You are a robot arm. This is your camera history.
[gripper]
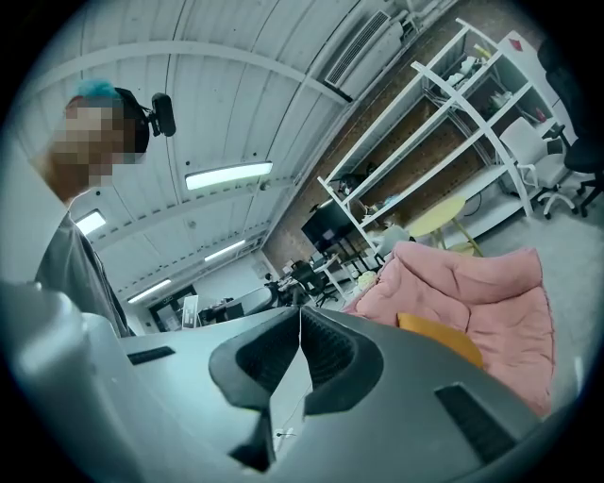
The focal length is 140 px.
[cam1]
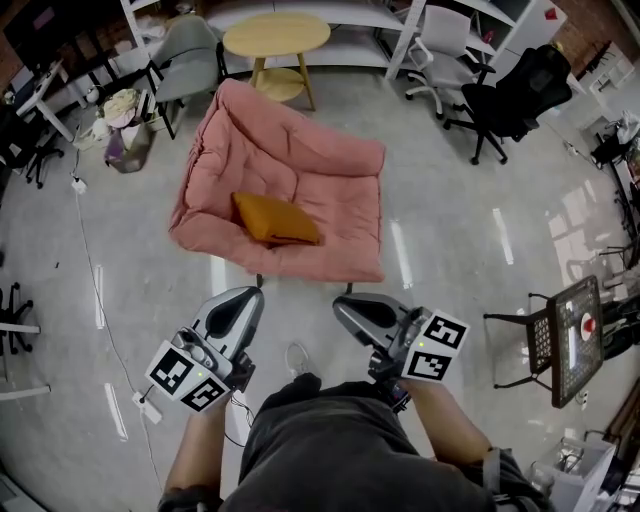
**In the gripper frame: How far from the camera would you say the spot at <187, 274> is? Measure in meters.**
3.78 metres

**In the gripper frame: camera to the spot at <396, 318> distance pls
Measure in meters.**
0.49 metres

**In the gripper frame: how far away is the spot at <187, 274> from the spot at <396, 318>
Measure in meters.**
5.29 metres

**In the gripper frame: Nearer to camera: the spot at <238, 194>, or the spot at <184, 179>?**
The spot at <184, 179>

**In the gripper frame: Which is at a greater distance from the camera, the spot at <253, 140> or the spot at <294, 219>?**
The spot at <294, 219>

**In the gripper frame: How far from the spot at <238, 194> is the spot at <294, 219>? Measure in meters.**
1.91 metres

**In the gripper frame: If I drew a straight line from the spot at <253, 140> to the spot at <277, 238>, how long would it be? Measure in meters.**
3.64 metres

